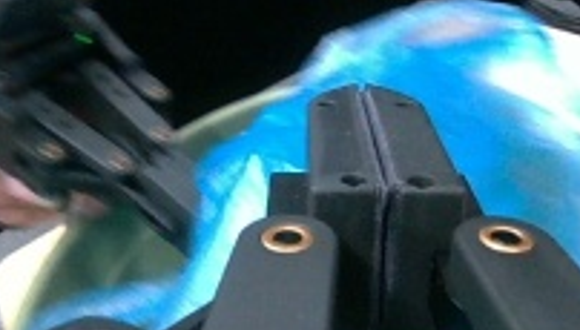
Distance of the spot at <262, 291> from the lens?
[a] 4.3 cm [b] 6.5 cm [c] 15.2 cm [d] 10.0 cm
b
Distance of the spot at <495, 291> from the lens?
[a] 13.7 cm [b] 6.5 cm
b
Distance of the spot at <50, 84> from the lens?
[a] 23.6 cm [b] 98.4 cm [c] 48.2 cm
a
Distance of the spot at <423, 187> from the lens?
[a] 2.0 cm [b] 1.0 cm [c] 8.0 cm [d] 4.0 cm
c
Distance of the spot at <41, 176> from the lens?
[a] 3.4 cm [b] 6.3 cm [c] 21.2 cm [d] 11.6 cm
c
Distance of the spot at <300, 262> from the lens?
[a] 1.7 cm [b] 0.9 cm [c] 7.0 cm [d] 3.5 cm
c
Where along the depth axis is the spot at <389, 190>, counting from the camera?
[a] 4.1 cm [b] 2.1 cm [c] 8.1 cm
c
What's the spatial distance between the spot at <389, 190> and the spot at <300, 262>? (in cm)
1.8 cm.
